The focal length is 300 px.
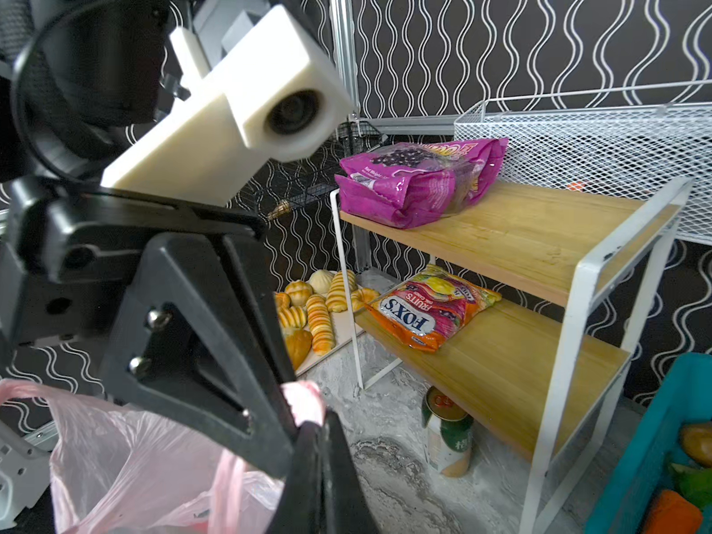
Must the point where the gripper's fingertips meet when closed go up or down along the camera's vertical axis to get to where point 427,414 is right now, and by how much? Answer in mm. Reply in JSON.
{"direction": "down", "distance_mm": 132}

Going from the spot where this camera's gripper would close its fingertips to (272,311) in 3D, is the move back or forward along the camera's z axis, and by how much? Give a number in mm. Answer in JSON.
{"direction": "forward", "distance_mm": 20}

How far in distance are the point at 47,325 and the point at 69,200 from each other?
0.154 ft

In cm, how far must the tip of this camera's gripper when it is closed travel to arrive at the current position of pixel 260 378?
2.3

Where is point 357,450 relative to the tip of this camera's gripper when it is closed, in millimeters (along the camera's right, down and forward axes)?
(11, 223, 387)

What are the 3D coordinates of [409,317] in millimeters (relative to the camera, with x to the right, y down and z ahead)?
(75, 69, 454)

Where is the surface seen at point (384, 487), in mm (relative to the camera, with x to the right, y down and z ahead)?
(38, 292, 437)

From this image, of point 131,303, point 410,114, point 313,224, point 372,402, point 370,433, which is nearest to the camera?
point 131,303

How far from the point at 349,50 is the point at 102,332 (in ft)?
2.652

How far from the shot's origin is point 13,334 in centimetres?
8.7

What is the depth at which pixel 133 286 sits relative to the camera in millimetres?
95

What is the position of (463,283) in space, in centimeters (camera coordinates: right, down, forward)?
(16.3, 2.3, 48.5)

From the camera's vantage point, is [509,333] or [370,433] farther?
[370,433]

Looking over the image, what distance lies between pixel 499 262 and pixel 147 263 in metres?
0.258

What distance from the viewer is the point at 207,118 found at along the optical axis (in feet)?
0.291

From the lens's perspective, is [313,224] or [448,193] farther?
[313,224]

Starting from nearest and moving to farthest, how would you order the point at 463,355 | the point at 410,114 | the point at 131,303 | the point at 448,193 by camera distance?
the point at 131,303, the point at 448,193, the point at 463,355, the point at 410,114

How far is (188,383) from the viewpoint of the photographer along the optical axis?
10.7cm

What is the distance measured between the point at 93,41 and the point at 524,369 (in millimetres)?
461

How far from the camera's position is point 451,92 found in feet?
1.943

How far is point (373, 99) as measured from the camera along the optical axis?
2.432ft

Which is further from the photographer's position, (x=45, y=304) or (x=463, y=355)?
(x=463, y=355)

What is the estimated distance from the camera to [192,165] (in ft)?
0.335

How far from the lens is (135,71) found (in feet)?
0.405

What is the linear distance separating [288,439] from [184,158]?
9.5 centimetres

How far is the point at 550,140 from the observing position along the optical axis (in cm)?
38.8

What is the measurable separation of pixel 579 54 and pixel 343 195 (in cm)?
37.9
